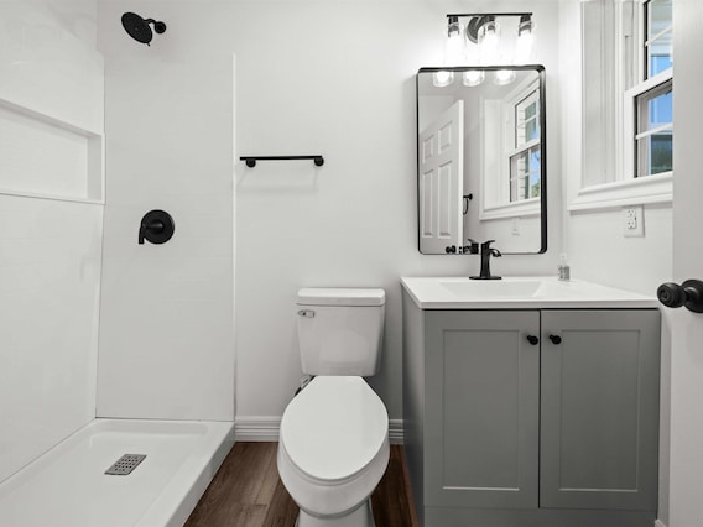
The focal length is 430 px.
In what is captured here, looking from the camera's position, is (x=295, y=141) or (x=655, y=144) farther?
(x=295, y=141)

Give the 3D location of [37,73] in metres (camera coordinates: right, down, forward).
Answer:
(-1.25, -0.76, 1.68)

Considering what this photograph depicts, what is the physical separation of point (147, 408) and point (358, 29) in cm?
208

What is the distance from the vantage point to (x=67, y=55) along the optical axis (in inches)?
72.5

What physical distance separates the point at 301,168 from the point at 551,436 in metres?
1.49

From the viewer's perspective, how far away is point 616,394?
1.35 m

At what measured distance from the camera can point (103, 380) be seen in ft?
6.76

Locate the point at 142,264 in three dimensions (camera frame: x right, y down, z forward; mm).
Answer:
(-1011, 3, 2056)

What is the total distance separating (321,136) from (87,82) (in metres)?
1.09

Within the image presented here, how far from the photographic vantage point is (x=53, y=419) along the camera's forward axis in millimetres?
1781

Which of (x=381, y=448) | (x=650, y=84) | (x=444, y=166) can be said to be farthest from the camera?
(x=444, y=166)

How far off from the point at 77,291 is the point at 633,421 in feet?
7.32

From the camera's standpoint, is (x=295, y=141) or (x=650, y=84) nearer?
(x=650, y=84)

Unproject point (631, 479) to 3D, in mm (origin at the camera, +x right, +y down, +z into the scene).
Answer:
(892, 688, 1361)

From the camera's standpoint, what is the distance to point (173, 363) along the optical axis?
2.06m

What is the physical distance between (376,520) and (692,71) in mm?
1557

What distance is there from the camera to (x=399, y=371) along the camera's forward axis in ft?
6.78

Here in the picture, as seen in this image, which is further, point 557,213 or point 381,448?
point 557,213

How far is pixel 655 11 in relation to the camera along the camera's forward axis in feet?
5.10

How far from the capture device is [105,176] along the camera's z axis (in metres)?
2.04

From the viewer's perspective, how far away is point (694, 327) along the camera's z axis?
2.51 feet

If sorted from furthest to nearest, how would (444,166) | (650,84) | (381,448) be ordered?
(444,166) > (650,84) > (381,448)

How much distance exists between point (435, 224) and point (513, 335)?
0.77 meters
